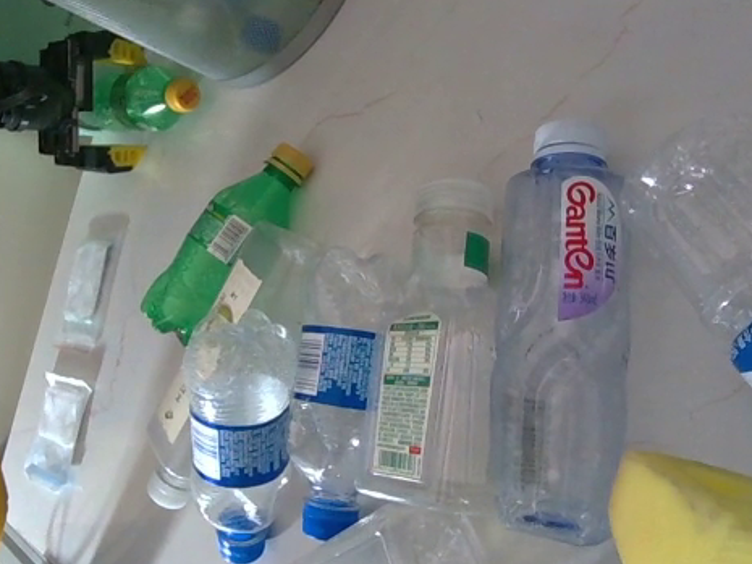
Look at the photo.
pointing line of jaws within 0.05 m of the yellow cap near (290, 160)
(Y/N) N
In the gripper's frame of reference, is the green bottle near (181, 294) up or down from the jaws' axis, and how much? 0.153 m down
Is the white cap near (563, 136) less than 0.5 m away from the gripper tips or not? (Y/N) Y
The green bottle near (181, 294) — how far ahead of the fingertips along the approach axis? 0.314 m
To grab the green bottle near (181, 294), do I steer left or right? left
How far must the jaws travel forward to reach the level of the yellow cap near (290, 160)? 0.370 m
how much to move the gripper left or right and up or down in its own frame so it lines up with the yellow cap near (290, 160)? 0.012 m left; 0.074 m down
